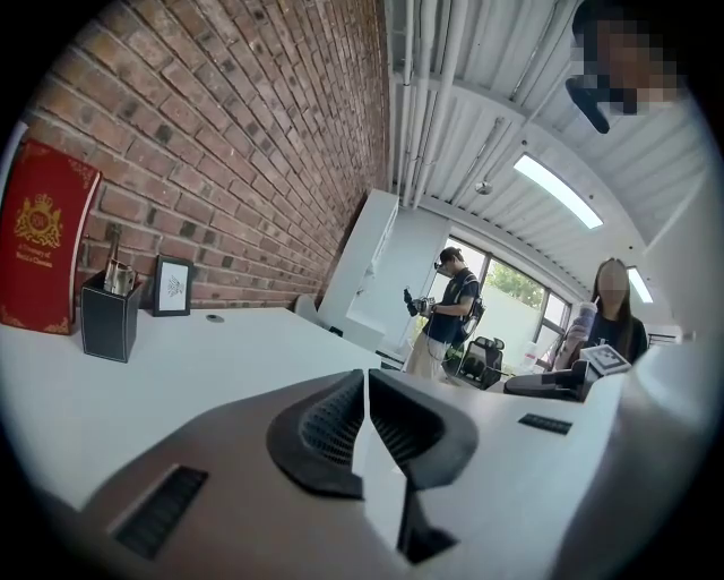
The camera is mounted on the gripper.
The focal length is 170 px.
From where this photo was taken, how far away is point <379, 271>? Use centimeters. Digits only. 253.8
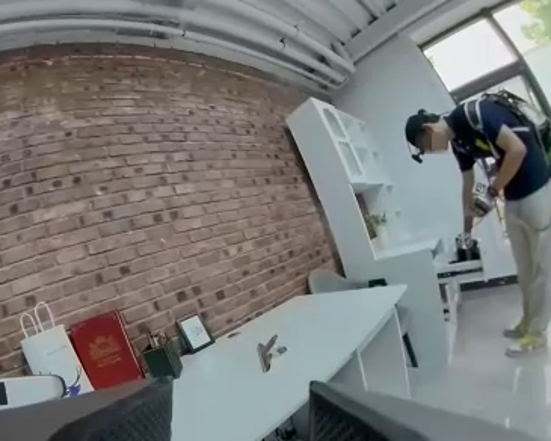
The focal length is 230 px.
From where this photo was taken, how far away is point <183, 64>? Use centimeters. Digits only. 133.8
